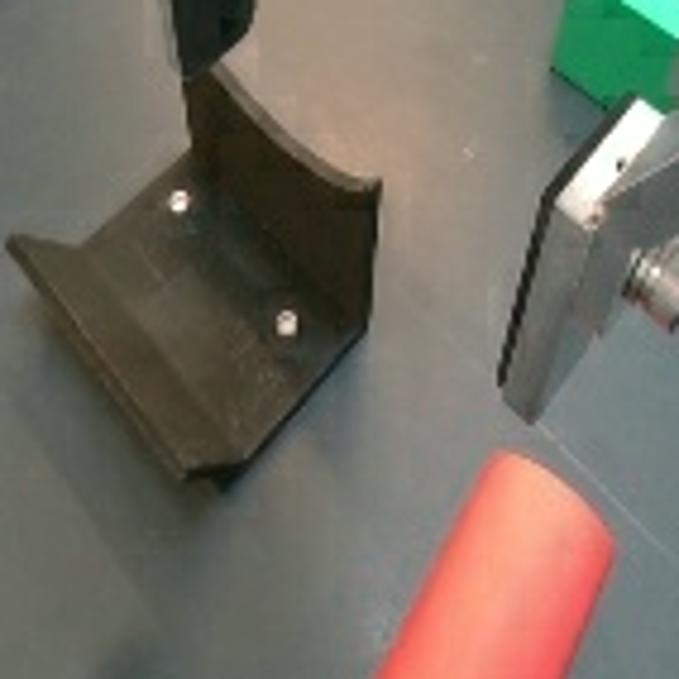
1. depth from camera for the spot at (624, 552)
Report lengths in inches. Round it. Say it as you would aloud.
twelve inches
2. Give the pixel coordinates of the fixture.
(222, 298)
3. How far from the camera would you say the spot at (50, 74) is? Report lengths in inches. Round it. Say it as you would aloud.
sixteen inches
